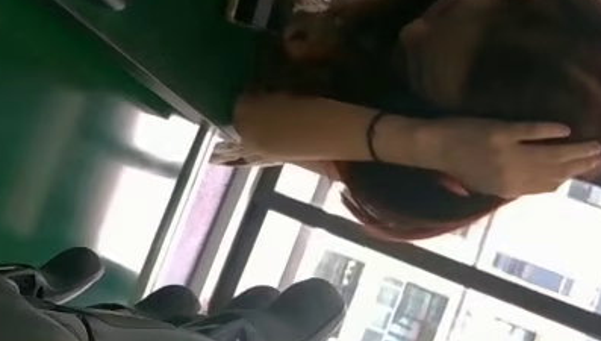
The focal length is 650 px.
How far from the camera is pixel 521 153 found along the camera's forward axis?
584 mm

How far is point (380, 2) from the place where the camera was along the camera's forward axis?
2.486 ft

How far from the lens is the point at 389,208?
0.660m

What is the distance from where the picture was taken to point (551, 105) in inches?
23.34

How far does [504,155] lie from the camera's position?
583 mm
